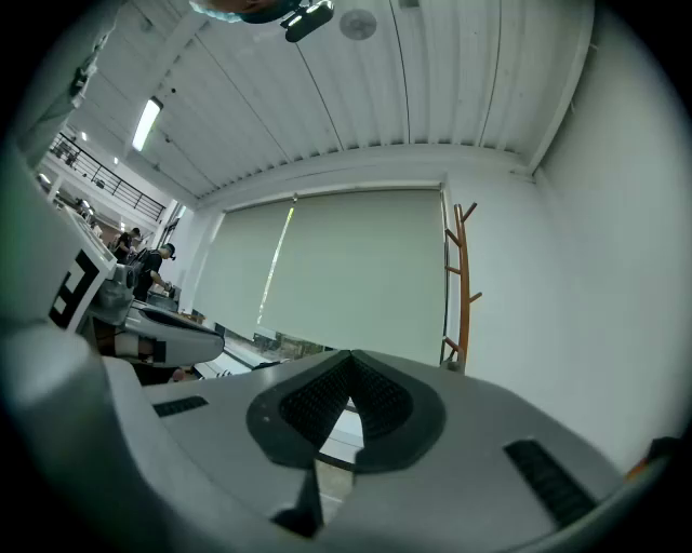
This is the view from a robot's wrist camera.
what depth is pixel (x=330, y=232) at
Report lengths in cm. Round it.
Its depth is about 167 cm.
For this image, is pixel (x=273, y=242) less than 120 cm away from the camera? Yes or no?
no
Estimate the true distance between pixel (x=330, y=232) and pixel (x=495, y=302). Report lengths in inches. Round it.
They're about 61 in apart.
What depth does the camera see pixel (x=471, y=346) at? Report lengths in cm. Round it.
Estimated at 83 cm.
